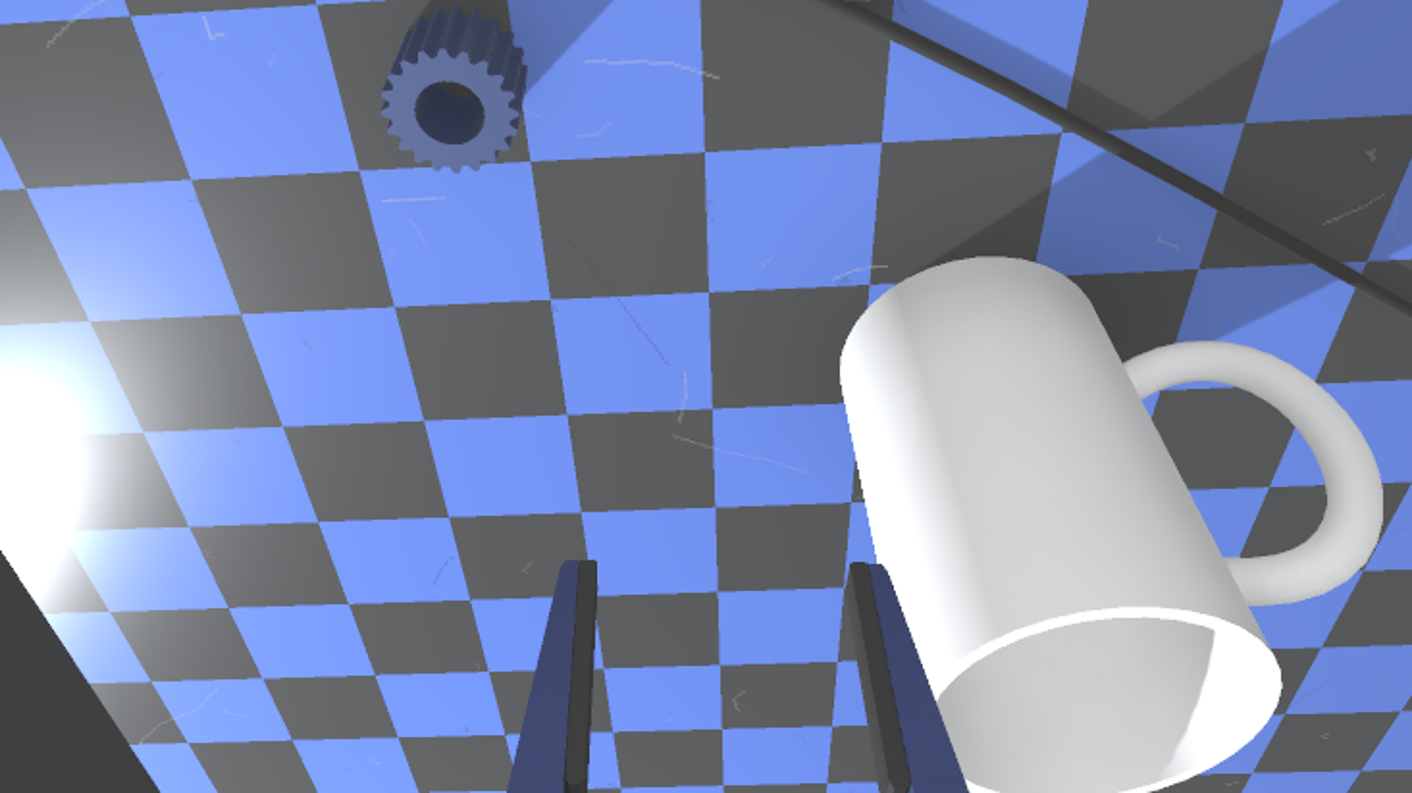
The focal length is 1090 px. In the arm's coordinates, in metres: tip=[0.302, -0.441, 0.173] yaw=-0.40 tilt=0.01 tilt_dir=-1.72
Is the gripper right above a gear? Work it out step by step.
Gear: at (445, 114)
Spot straight below the gripper: (690, 85)
Error right in the image: about -0.055 m
Error up in the image: about -0.003 m
Image right, in the arm's axes = (cos(yaw), sin(yaw)) = (cos(-0.40), sin(-0.40)) = (0.921, -0.389)
Image up, in the arm's axes = (-sin(yaw), cos(yaw)) = (0.389, 0.921)
Move = error right * image right + error up * image up = -0.055 * (0.921, -0.389) + (-0.003) * (0.389, 0.921) = (-0.052, 0.019) m
New position = tip + move = (0.302, -0.441) + (-0.052, 0.019) = (0.250, -0.422) m
Length of the move = sqrt((-0.052)^2 + 0.019^2) = 0.055 m
Lined up (within 0.02 m)? 0.055 >= 0.02, so no
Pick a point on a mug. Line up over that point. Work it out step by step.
Mug: at (1073, 528)
Spot straight below the gripper: (690, 85)
Error right in the image: about 0.074 m
Error up in the image: about -0.049 m
Image right, in the arm's axes = (cos(yaw), sin(yaw)) = (cos(-0.40), sin(-0.40)) = (0.921, -0.389)
Image up, in the arm's axes = (-sin(yaw), cos(yaw)) = (0.389, 0.921)
Move = error right * image right + error up * image up = 0.074 * (0.921, -0.389) + (-0.049) * (0.389, 0.921) = (0.049, -0.074) m
New position = tip + move = (0.302, -0.441) + (0.049, -0.074) = (0.351, -0.515) m
Length of the move = sqrt(0.049^2 + (-0.074)^2) = 0.089 m
Lined up to begin with (within 0.02 m)? 0.089 >= 0.02, so no
